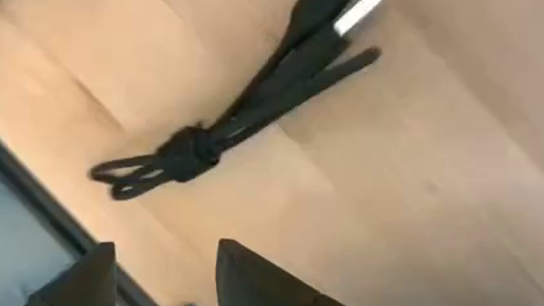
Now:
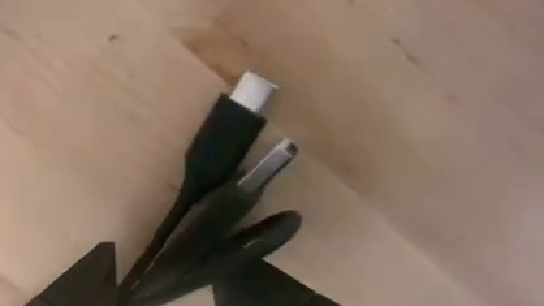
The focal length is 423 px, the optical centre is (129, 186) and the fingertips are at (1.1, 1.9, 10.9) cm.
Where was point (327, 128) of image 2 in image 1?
out of view
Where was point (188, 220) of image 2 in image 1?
[285, 62]
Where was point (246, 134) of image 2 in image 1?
out of view
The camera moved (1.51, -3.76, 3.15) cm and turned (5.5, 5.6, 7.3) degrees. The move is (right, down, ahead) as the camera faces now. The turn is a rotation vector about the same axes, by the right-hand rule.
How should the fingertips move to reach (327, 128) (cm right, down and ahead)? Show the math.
Same point in image 1: out of view, so can't triangulate
Estimated depth: about 9.0 cm
Right of the camera = (x - centre x) * depth / focal length = (327 - 129) * 9.0 / 423 = 4.2 cm
Down from the camera = (y - centre y) * depth / focal length = (128 - 186) * 9.0 / 423 = -1.2 cm
From the fingertips = (right, down, depth) - fingertips = (4.2, -1.2, 9.0) - (1.1, 1.9, 10.9) = (3.1, -3.1, -1.9) cm
Between the fingers? no
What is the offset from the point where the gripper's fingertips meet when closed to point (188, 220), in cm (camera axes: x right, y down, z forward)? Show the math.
Same point in image 1: (285, 62)
Lens distortion: small
Without the rotation = (285, 62) rotated by (-5.5, -5.6, -7.3) degrees = (223, 93)
Disparity in y = 93 - 220 = -127 px
Pixels from centre = 93 - 186 = -93 px
Depth = (focal length * move down - pixels from centre * move ahead) / disparity = (423 * (-3.76) - (-93) * 3.15) / (-127) = (-1590.48 - (-292.95)) / (-127) = -1297.53 / (-127) = 10.2 cm
Right of the camera = (x - centre x) * depth / focal length = (188 - 129) * 10.2 / 423 = 1.4 cm
Down from the camera = (y - centre y) * depth / focal length = (220 - 186) * 10.2 / 423 = 0.8 cm
From the fingertips = (right, down, depth) - fingertips = (1.4, 0.8, 10.2) - (1.1, 1.9, 10.9) = (0.3, -1.1, -0.7) cm
Between the fingers? maybe
